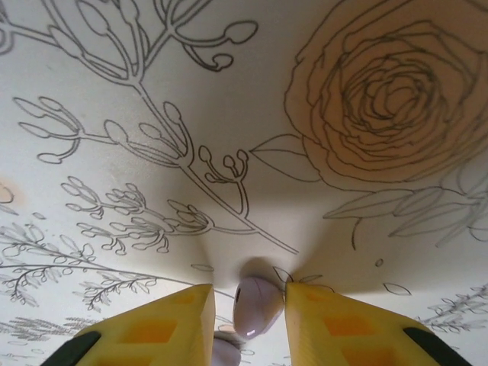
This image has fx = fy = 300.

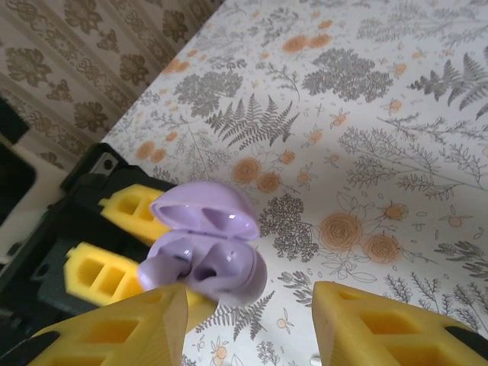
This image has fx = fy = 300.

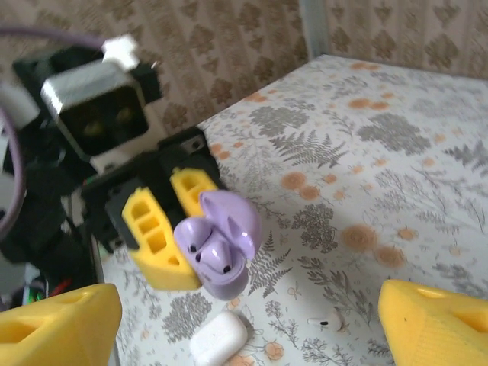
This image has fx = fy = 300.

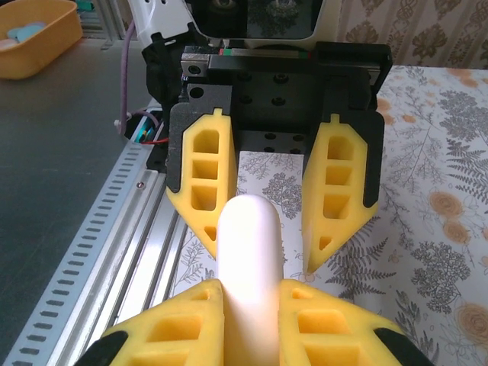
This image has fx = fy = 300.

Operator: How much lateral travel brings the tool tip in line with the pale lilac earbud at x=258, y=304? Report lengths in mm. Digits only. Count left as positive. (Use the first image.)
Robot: -2
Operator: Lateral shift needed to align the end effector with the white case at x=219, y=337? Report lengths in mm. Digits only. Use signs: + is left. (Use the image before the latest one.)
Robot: 28
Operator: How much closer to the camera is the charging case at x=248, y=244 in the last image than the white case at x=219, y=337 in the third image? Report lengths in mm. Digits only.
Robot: 211
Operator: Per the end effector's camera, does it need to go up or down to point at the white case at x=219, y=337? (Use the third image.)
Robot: down
